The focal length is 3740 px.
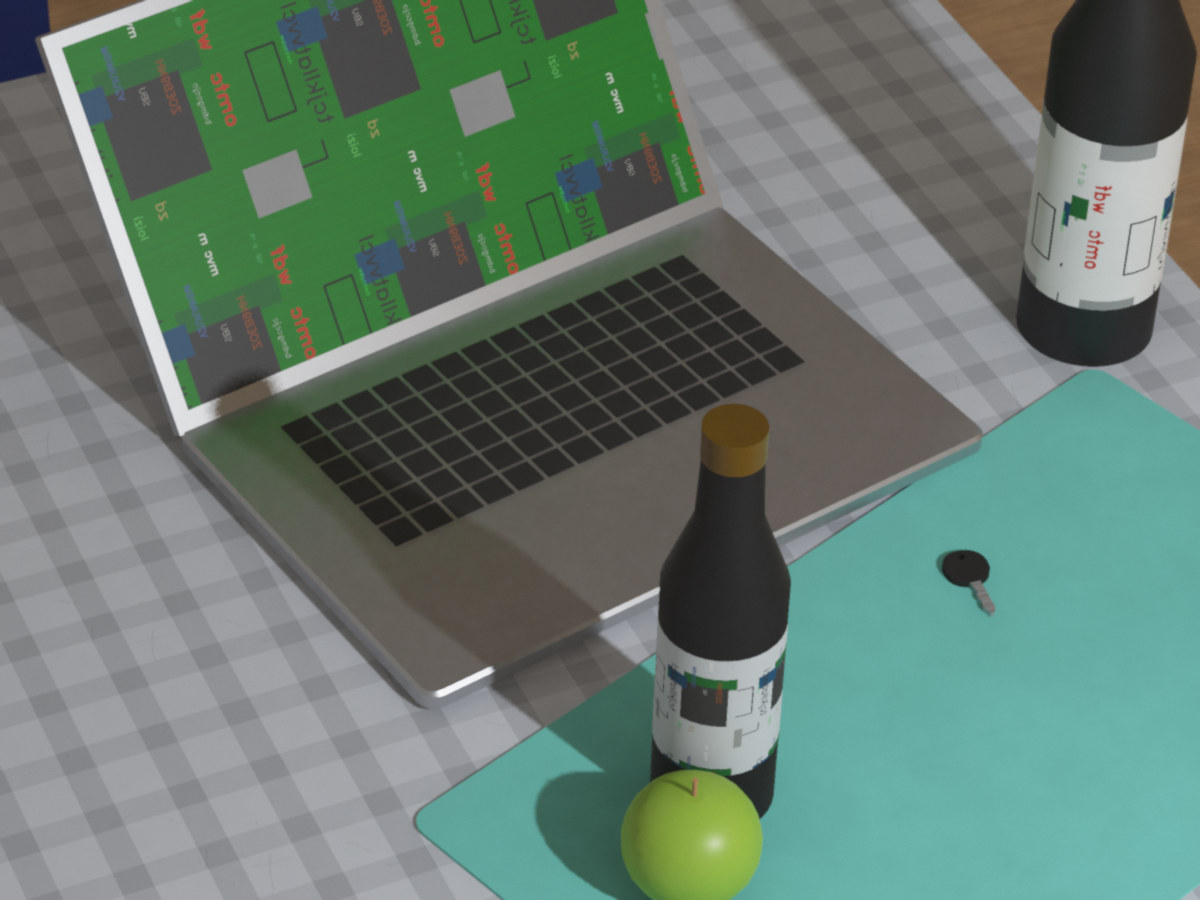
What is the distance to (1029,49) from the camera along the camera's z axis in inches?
149.28

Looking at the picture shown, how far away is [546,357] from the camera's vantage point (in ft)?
6.617

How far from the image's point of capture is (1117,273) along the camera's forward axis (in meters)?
2.003

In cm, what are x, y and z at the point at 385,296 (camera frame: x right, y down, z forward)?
(-11.6, -8.3, 202.0)

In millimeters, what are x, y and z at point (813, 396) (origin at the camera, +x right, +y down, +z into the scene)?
(114, -29, 2000)

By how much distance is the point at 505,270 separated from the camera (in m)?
2.055

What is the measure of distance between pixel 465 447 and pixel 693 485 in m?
0.122

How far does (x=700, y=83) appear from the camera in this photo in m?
2.235

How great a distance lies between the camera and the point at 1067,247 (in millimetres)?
1999

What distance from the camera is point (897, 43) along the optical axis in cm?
227.2

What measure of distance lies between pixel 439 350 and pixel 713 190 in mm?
204

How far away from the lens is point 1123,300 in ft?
6.619

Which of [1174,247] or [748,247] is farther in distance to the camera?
[1174,247]

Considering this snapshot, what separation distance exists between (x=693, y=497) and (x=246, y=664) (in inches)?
9.91

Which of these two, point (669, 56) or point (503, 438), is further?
point (669, 56)

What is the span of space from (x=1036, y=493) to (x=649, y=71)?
13.26 inches
